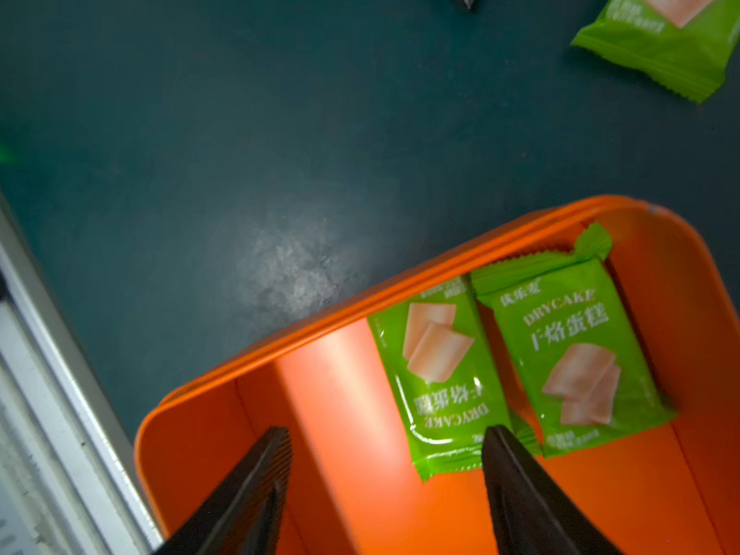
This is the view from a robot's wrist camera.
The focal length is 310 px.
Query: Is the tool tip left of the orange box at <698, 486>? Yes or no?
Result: Yes.
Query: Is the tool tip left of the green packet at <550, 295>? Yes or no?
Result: Yes.
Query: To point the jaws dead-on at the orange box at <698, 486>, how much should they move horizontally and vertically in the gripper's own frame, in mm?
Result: 138 mm to the right, 46 mm down.
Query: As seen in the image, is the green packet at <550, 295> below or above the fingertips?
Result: Above.
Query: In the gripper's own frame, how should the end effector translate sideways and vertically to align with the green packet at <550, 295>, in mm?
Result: 67 mm to the right, 28 mm up.
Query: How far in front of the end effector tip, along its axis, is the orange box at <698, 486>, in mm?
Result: Around 19 mm.
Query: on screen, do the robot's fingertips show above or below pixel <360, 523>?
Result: Above.
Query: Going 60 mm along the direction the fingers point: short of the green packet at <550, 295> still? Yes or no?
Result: No.
